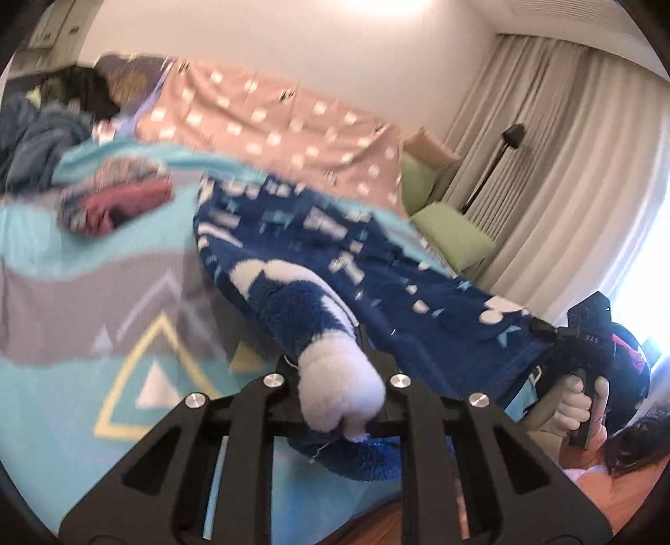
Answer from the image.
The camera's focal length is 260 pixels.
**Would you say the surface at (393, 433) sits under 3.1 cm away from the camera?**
nope

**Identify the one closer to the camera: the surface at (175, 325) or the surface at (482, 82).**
surface at (175, 325)

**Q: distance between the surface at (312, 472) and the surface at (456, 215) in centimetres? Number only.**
159.9

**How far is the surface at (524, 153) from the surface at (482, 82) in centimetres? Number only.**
81.7

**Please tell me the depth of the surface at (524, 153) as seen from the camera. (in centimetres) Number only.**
115.1

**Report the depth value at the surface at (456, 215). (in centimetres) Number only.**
147.8

